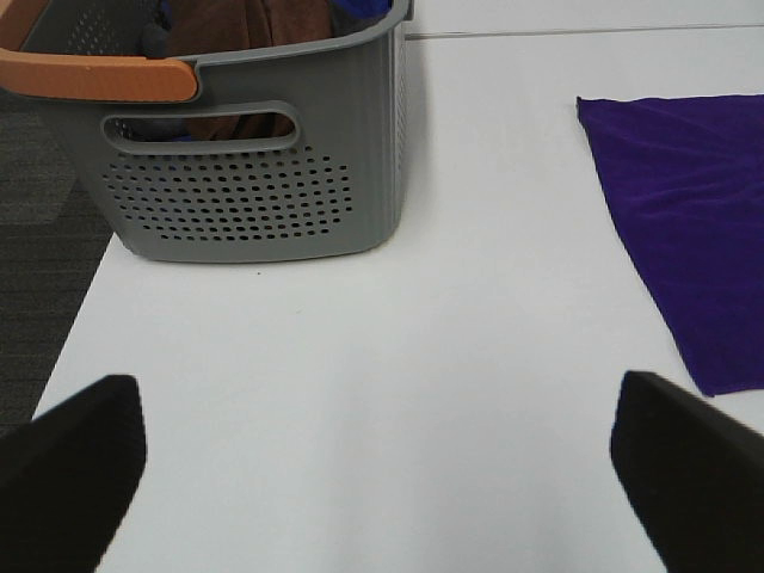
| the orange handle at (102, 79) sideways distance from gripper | 6.0 inches to the left |
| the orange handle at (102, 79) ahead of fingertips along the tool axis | 9.9 inches |
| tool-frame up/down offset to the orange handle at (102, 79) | 1.9 inches up |
